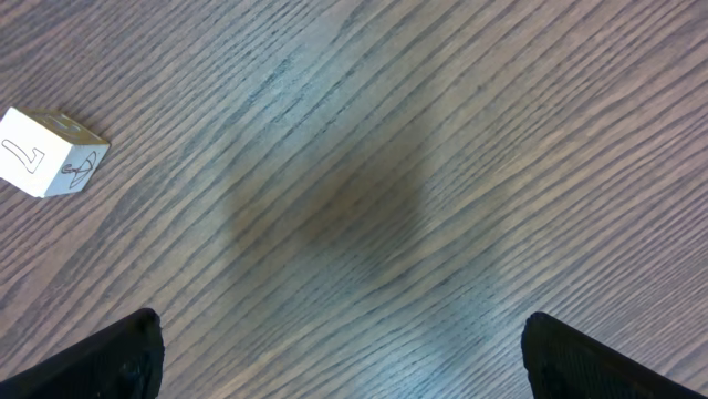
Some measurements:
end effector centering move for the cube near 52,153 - left: 0.134 m / up: 0.023 m
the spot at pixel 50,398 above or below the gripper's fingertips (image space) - below
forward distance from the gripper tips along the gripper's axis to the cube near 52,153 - 0.080 m
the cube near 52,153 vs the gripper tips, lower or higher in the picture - higher
